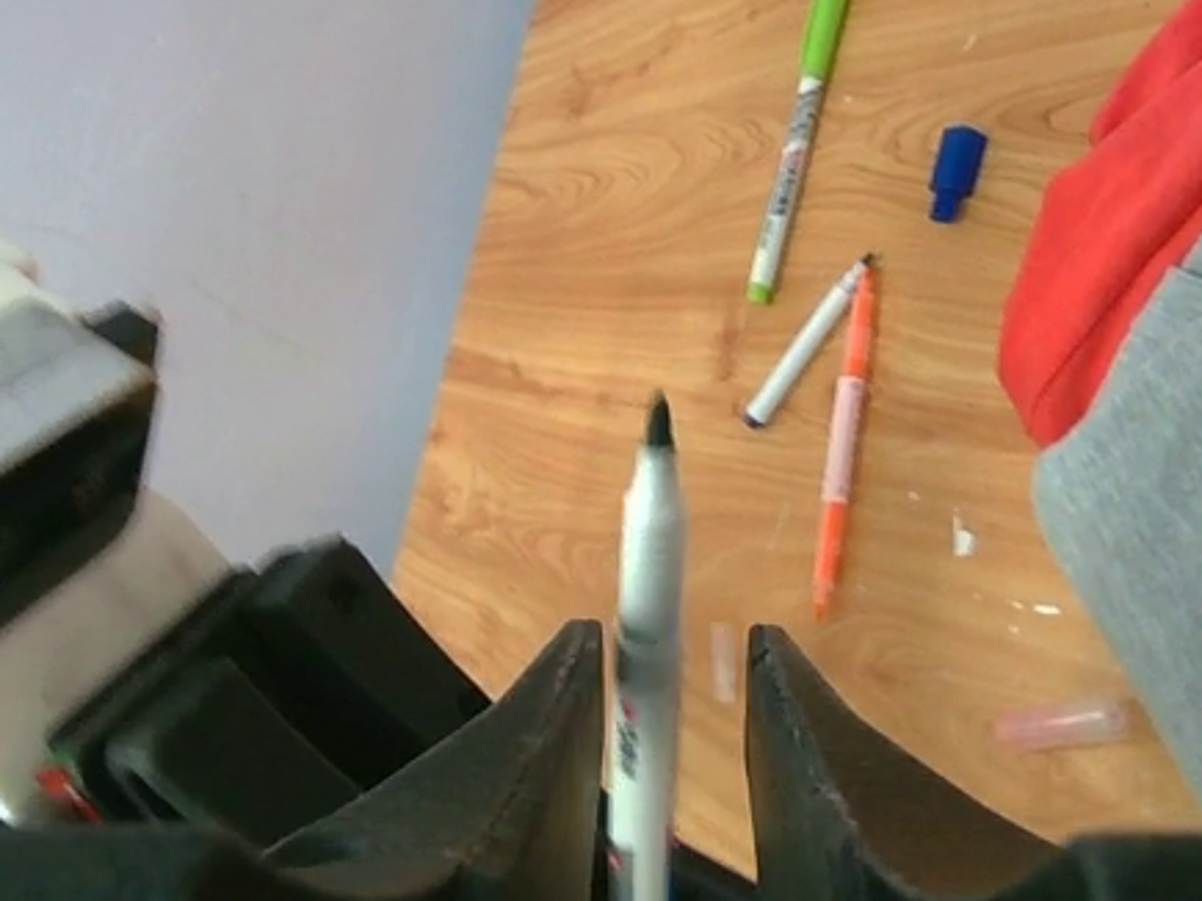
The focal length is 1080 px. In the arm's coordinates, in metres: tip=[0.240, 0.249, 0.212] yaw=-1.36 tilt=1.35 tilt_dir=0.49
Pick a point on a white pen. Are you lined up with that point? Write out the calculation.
White pen: at (650, 567)
Spot straight below the gripper: (637, 646)
Offset right in the picture ≈ 0.012 m
Offset up in the picture ≈ 0.008 m
Picture right, in the arm's axes = (cos(yaw), sin(yaw)) = (cos(-1.36), sin(-1.36)) = (0.209, -0.978)
Picture up, in the arm's axes = (-sin(yaw), cos(yaw)) = (0.978, 0.209)
Move = offset right * picture right + offset up * picture up = 0.012 * (0.209, -0.978) + 0.008 * (0.978, 0.209) = (0.010, -0.010) m
New position = tip + move = (0.240, 0.249) + (0.010, -0.010) = (0.250, 0.239) m
Distance to move = sqrt(0.010^2 + (-0.010)^2) = 0.014 m
Lined up (within 0.02 m)? 0.014 < 0.02, so yes
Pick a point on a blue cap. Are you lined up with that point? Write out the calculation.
Blue cap: at (962, 145)
Spot straight below the gripper: (637, 646)
Offset right in the picture ≈ -0.065 m, ignoring height (the point only appears right of the landing spot because of the viewpoint)
Offset up in the picture ≈ 0.221 m
Picture right, in the arm's axes = (cos(yaw), sin(yaw)) = (cos(-1.36), sin(-1.36)) = (0.209, -0.978)
Picture up, in the arm's axes = (-sin(yaw), cos(yaw)) = (0.978, 0.209)
Move = offset right * picture right + offset up * picture up = -0.065 * (0.209, -0.978) + 0.221 * (0.978, 0.209) = (0.203, 0.110) m
New position = tip + move = (0.240, 0.249) + (0.203, 0.110) = (0.443, 0.359) m
Distance to move = sqrt(0.203^2 + 0.110^2) = 0.231 m
Lined up (within 0.02 m)? 0.231 >= 0.02, so no
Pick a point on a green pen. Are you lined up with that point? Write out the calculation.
Green pen: at (830, 6)
Spot straight below the gripper: (637, 646)
Offset right in the picture ≈ -0.122 m, ignoring height (the point only appears right of the landing spot because of the viewpoint)
Offset up in the picture ≈ 0.329 m
Picture right, in the arm's axes = (cos(yaw), sin(yaw)) = (cos(-1.36), sin(-1.36)) = (0.209, -0.978)
Picture up, in the arm's axes = (-sin(yaw), cos(yaw)) = (0.978, 0.209)
Move = offset right * picture right + offset up * picture up = -0.122 * (0.209, -0.978) + 0.329 * (0.978, 0.209) = (0.296, 0.188) m
New position = tip + move = (0.240, 0.249) + (0.296, 0.188) = (0.536, 0.437) m
Distance to move = sqrt(0.296^2 + 0.188^2) = 0.351 m
Lined up (within 0.02 m)? 0.351 >= 0.02, so no
